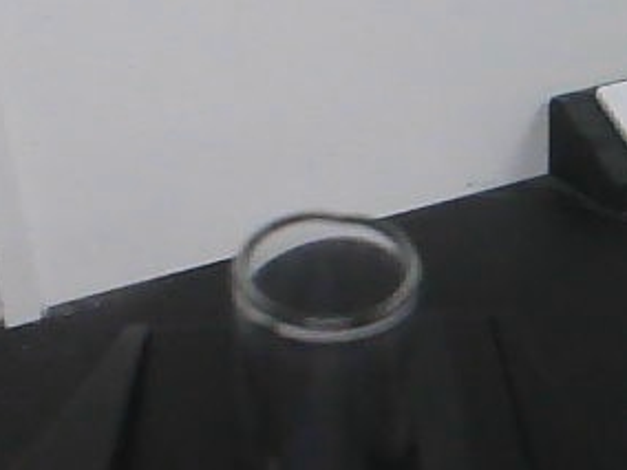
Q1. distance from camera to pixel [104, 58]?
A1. 29in

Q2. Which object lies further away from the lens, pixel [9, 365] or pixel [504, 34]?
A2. pixel [504, 34]

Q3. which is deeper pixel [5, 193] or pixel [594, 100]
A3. pixel [594, 100]

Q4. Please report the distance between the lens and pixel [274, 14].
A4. 30in

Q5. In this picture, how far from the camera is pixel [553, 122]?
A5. 35in

